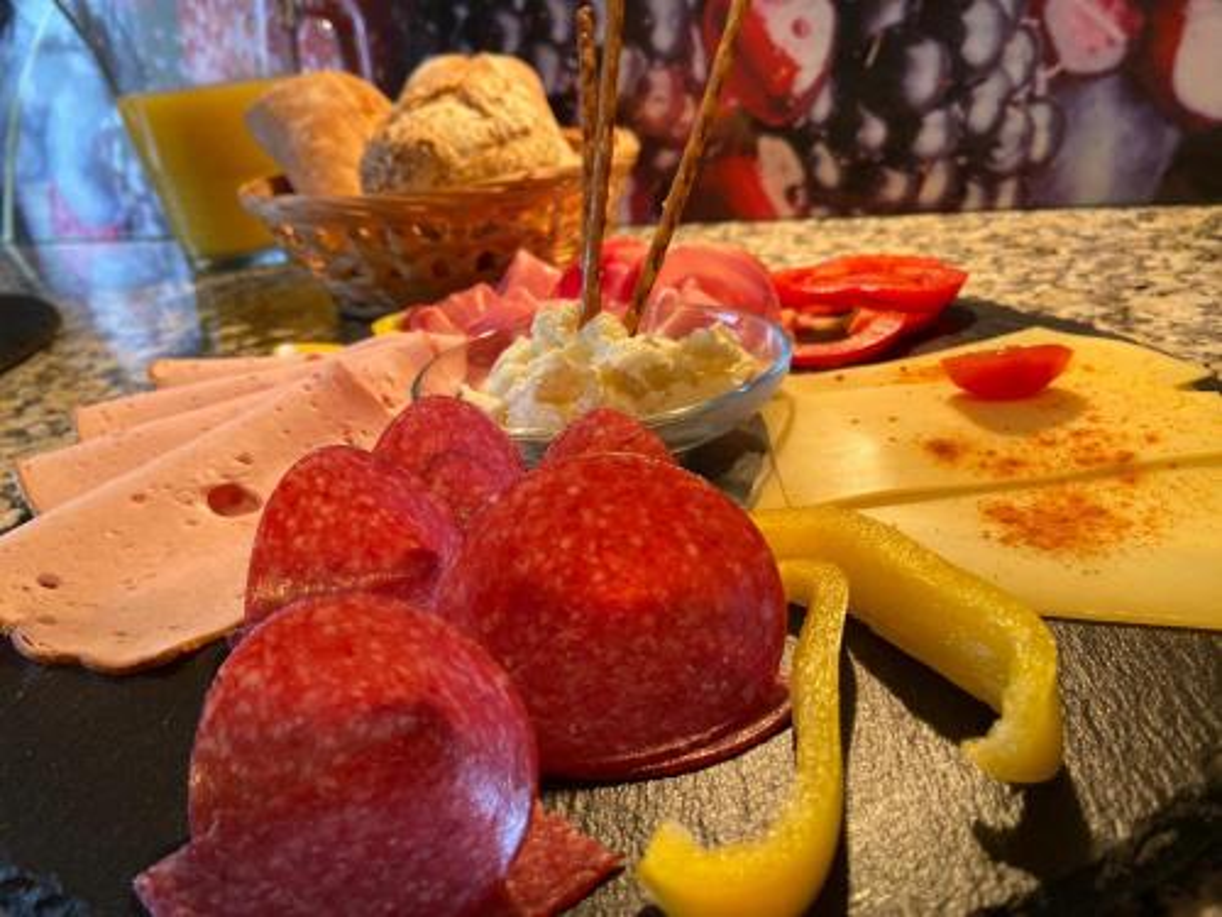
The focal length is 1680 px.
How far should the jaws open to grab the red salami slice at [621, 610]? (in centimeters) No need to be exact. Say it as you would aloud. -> Seven centimetres.
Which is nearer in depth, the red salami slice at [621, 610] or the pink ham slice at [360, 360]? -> The red salami slice.
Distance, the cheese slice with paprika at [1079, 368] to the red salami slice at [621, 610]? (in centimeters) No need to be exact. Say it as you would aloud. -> Twenty centimetres.
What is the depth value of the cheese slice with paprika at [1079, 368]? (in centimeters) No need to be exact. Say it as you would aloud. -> Forty-seven centimetres.
